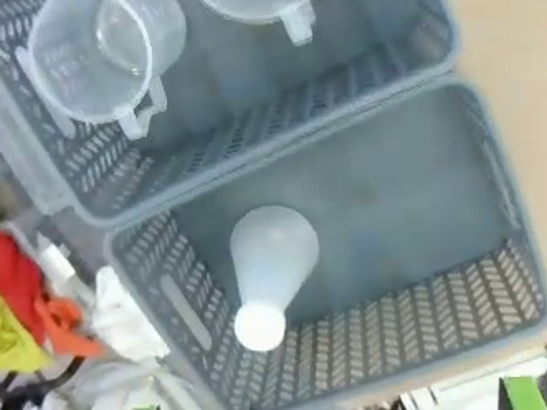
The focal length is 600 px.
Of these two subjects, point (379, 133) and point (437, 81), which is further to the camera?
point (379, 133)

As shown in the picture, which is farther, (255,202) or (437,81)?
(255,202)

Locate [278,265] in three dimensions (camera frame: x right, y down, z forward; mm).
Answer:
(4, 50, 496)

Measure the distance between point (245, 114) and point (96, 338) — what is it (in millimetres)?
1361

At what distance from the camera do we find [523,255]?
474mm

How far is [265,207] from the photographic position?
0.56 metres

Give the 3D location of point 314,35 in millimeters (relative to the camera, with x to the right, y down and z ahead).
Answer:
(34, -142, 489)

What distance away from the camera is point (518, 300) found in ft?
1.56

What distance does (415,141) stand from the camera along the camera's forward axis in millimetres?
518

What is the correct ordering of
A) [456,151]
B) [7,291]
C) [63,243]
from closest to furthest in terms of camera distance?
[456,151] < [7,291] < [63,243]

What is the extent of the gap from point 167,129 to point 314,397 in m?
0.27

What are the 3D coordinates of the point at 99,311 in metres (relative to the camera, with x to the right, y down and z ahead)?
(-0.490, 0.296, 1.625)

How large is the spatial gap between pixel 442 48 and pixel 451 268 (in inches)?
9.98

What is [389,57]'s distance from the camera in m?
0.44

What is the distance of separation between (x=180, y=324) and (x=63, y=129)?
0.19m

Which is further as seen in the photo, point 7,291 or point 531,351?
point 7,291

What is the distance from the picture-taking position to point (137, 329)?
5.641 feet

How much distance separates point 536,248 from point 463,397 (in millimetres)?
471

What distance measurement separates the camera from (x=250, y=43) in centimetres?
49.7

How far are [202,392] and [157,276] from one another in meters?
0.11

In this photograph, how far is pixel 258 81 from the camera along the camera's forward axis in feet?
1.68

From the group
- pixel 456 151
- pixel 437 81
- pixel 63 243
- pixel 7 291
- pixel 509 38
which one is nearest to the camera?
pixel 437 81

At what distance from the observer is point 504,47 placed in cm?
47.9
